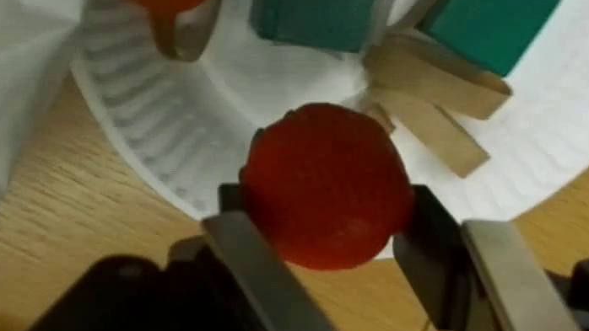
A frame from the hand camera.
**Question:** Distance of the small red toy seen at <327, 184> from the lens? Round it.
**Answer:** Roughly 15 cm.

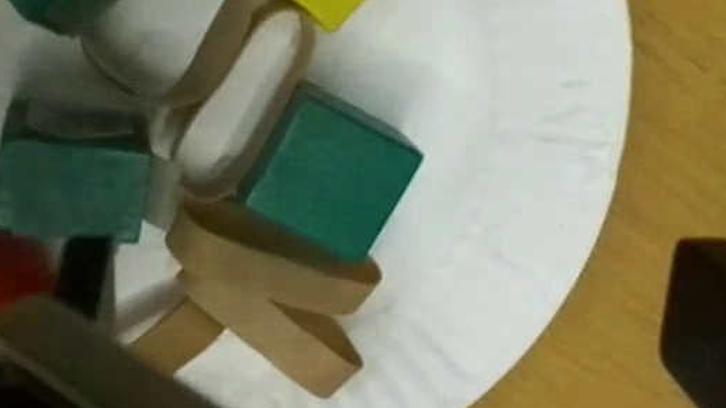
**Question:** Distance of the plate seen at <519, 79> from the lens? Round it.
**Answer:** Roughly 27 cm.

